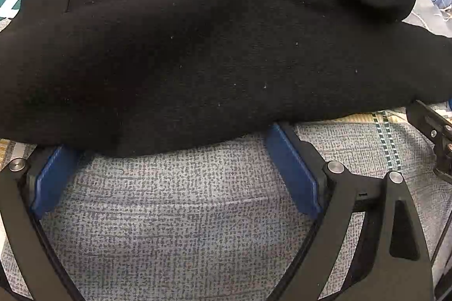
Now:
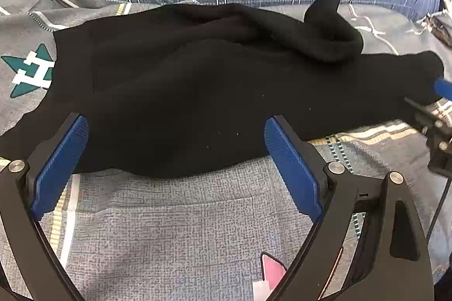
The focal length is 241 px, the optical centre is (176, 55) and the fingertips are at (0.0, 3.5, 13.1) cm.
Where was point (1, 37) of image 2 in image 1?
out of view
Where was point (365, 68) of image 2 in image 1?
[406, 37]
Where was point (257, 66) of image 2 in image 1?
[290, 4]
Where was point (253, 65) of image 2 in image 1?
[285, 2]
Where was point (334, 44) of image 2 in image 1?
out of view
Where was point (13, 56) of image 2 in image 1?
out of view
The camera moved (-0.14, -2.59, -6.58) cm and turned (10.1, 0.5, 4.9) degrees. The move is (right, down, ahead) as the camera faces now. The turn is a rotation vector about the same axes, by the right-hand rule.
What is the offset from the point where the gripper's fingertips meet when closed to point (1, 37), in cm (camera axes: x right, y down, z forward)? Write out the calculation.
In image 1: out of view, so can't triangulate
Depth ≈ 24.8 cm
Right of the camera ≈ -22.3 cm
Down from the camera ≈ -2.3 cm
Offset = (right, down, depth) - fingertips = (-22.3, -2.3, 24.8) - (0.0, 3.5, 13.1) = (-22.3, -5.8, 11.7) cm
If I closed now, would that point be between the fingertips? no
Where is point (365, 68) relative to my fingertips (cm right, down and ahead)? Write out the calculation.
In image 1: (406, 37)
Lens distortion: too large to triangulate
Depth ≈ 23.4 cm
Right of the camera ≈ 23.7 cm
Down from the camera ≈ 1.6 cm
Offset = (right, down, depth) - fingertips = (23.7, 1.6, 23.4) - (0.0, 3.5, 13.1) = (23.7, -1.9, 10.3) cm
If I closed now, would that point be between the fingertips? no
